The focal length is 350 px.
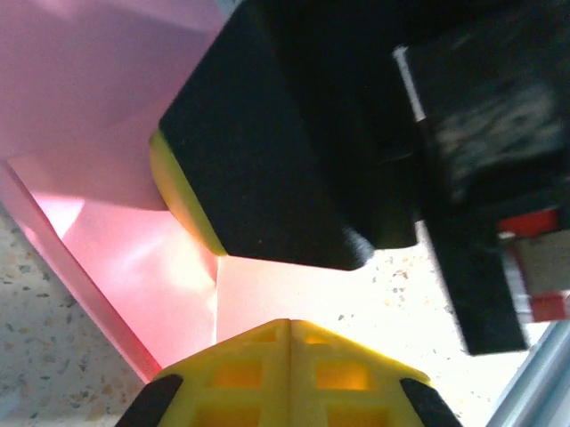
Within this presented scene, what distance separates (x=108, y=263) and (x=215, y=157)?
0.188 ft

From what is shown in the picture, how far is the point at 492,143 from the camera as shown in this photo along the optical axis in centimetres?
4.2

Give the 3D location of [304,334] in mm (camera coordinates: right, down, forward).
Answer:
(5, 29, 82)

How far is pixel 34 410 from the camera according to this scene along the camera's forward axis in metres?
0.094

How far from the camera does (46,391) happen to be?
0.095 meters

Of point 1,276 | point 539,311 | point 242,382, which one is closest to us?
point 539,311

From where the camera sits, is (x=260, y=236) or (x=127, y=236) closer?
(x=260, y=236)

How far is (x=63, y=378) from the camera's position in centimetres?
9.7

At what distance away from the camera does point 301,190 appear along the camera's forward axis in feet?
0.238

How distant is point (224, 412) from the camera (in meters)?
0.060

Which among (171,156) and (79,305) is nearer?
(171,156)

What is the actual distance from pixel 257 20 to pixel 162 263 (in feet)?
0.266

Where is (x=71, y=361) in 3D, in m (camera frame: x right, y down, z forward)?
(-0.061, 0.043, 0.099)

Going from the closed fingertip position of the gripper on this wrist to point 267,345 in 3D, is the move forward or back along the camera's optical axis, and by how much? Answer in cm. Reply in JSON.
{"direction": "back", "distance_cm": 1.7}

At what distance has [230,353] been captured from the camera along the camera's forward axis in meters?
0.073

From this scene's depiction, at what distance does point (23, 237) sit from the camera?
10.0 cm

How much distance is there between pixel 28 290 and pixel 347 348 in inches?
3.55

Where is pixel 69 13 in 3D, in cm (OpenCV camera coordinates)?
(-7.3, -6.8, 11.7)

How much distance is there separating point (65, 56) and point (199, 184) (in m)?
0.076

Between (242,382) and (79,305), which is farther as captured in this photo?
(79,305)

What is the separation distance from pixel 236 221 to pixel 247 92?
0.099ft

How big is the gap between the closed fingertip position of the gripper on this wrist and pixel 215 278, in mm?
38

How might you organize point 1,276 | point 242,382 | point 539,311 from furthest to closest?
point 1,276
point 242,382
point 539,311

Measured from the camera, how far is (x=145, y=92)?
12.2 centimetres

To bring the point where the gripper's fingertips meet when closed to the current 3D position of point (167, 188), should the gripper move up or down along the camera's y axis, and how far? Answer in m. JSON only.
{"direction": "up", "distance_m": 0.041}

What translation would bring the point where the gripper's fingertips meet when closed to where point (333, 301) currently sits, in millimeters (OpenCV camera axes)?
(18, 0, 41)
